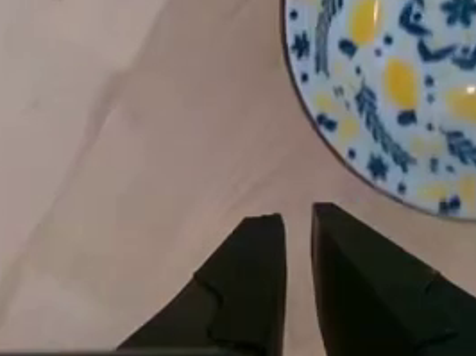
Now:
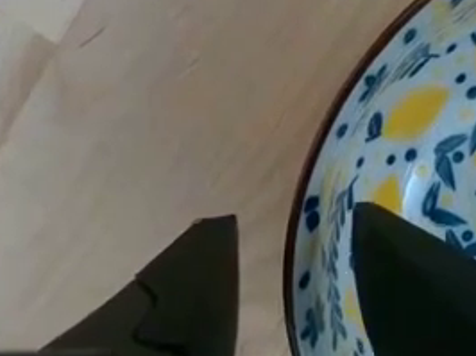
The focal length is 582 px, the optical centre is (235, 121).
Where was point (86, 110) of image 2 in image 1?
[148, 112]
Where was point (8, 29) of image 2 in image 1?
[97, 65]
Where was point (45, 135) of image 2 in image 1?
[124, 129]
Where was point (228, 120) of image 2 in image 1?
[238, 115]
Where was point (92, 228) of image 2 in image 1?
[156, 188]
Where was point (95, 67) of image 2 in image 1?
[152, 85]
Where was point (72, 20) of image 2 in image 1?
[135, 57]
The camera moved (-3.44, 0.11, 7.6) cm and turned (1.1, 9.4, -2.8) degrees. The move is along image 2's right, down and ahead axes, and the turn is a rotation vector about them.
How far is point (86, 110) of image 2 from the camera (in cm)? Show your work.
Match in image 1: (148, 112)
Lens distortion: small
Corrected for the turn = (148, 112) rotated by (-1.1, -9.4, 2.8) degrees = (47, 116)
Parallax in x = 47 − 86 = -39 px
Pixels from centre = 47 − 235 = -188 px
Depth = (focal length × move right − pixels from centre × move ahead) / parallax = (582 × (-3.44) − (-188) × 7.6) / (-39) = (-2002.08 − (-1428.8)) / (-39) = -573.28 / (-39) = 14.7 cm
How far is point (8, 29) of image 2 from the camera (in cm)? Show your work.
Match in image 1: (97, 65)
Lens distortion: small
Corrected for the turn = (97, 65) rotated by (-1.1, -9.4, 2.8) degrees = (-6, 64)
Parallax in y = 64 − 29 = 35 px
Pixels from centre = 64 − 121 = -57 px
Depth = (focal length × move down − pixels from centre × move ahead) / parallax = (582 × 0.11 − (-57) × 7.6) / 35 = (64.02 − (-433.2)) / 35 = 497.22 / 35 = 14.2 cm
